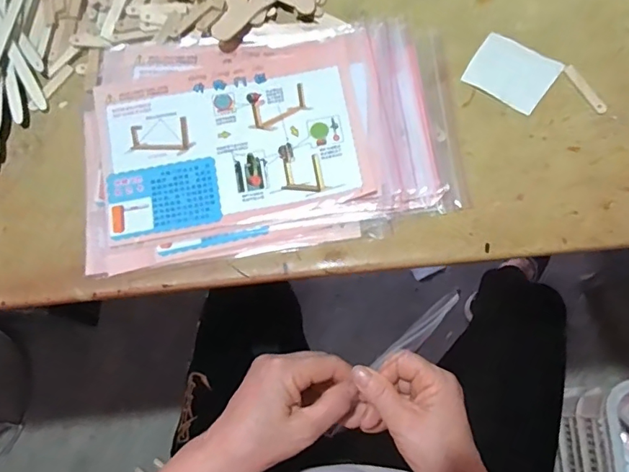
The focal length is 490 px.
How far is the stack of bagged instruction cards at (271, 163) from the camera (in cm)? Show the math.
Edge pixels: (86, 165), (447, 115)
True size ≈ 29.0 cm
Apparent size = √((447 - 86)² + (165 - 115)²) = 364 px
Distance = focal length · true size / apparent size = 490 · 29.0 / 364 = 39.0 cm
